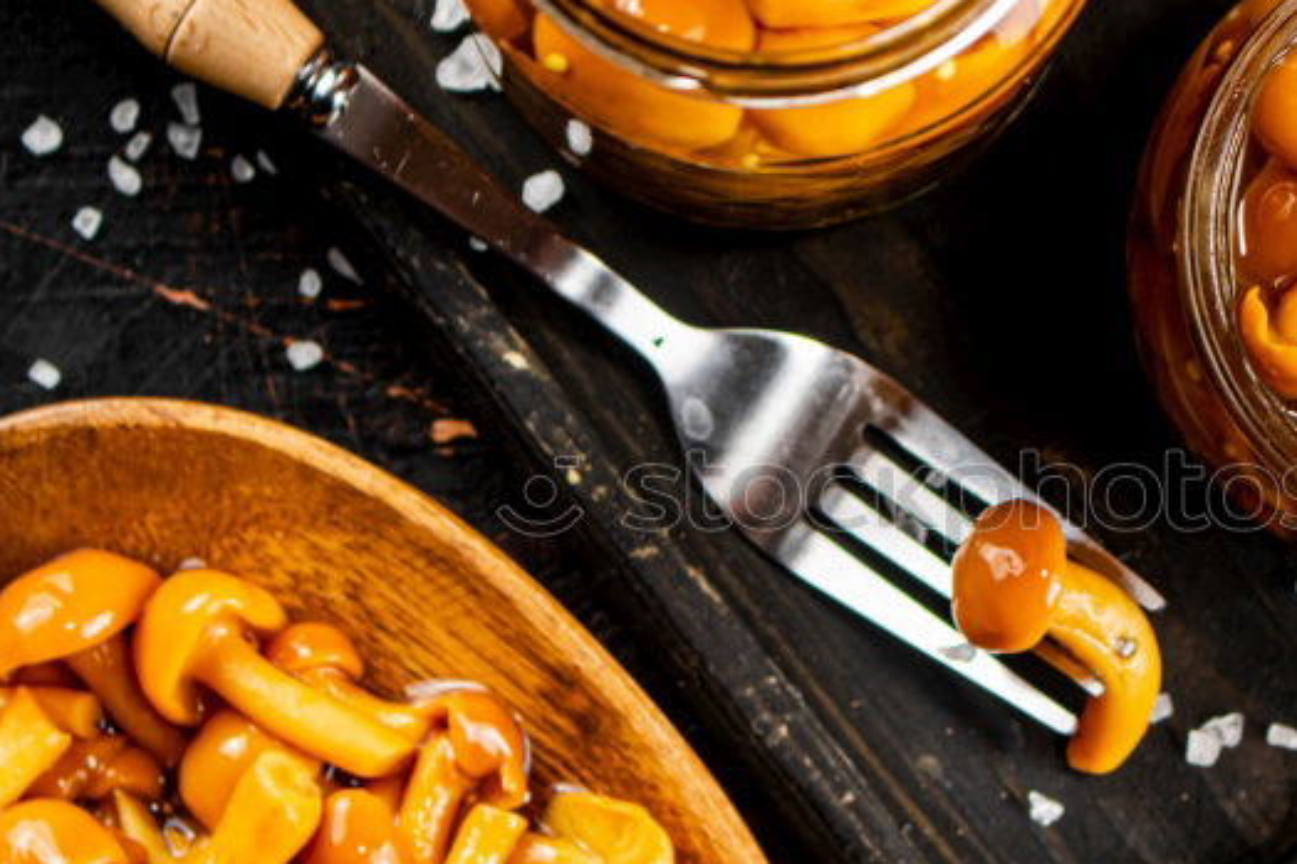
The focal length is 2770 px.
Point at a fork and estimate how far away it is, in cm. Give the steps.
Pixel: (758, 412)
Edge pixels: (305, 70), (1092, 686)
Size in pixels = √((1092 - 305)² + (686 - 70)²) = 999 px
True size ≈ 12.5 cm
Distance = focal length · true size / size in pixels = 2770 · 12.5 / 999 = 34.7 cm
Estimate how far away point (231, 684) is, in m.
0.34
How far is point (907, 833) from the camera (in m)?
0.35
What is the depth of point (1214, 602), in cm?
35.5
